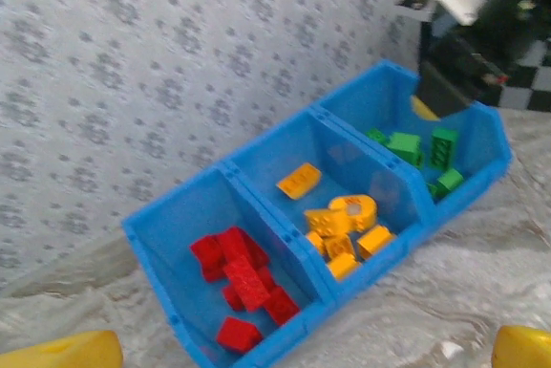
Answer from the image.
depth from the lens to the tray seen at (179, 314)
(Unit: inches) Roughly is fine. 15
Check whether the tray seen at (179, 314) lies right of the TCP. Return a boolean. False
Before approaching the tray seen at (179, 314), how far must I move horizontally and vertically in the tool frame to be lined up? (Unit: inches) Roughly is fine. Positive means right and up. -5, -7
